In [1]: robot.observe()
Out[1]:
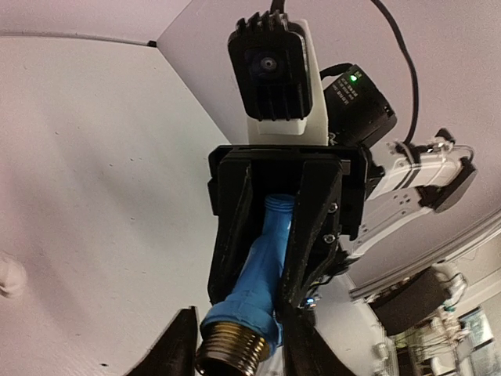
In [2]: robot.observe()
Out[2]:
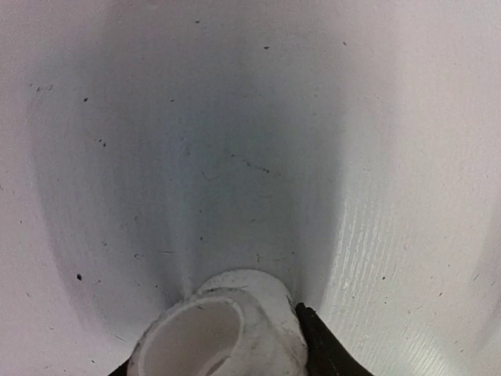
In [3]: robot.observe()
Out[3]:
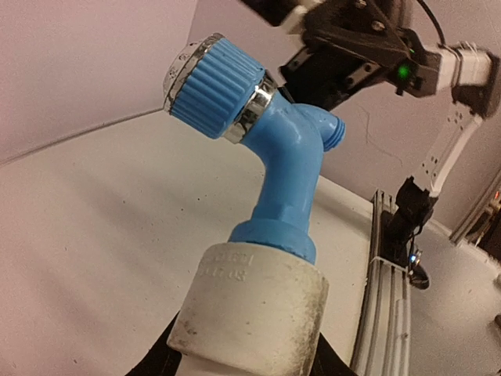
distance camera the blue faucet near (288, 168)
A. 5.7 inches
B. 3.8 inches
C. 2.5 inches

B. 3.8 inches

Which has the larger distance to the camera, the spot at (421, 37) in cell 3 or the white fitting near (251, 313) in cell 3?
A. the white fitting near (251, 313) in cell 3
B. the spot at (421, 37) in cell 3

B. the spot at (421, 37) in cell 3

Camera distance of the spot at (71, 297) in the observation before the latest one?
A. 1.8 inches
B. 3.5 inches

B. 3.5 inches

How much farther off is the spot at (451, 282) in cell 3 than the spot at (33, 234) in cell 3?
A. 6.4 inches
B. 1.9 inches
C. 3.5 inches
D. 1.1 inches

A. 6.4 inches

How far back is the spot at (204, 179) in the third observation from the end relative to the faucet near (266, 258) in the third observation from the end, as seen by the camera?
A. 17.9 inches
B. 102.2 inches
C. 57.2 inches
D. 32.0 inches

A. 17.9 inches

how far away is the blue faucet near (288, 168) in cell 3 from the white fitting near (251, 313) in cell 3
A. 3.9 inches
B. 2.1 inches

B. 2.1 inches

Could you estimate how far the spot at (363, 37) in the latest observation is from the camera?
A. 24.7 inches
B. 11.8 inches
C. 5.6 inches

C. 5.6 inches

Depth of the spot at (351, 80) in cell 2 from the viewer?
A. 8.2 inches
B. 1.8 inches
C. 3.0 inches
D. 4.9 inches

C. 3.0 inches

